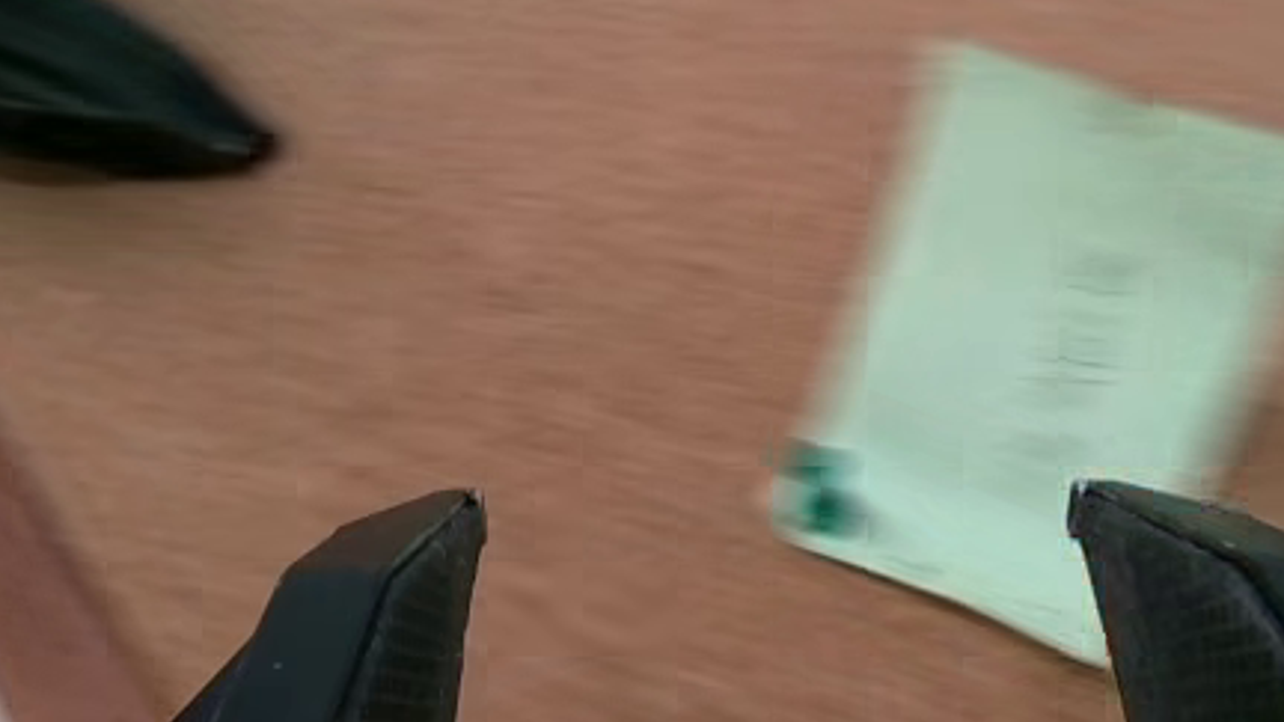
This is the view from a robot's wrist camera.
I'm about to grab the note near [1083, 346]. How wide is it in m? 0.059
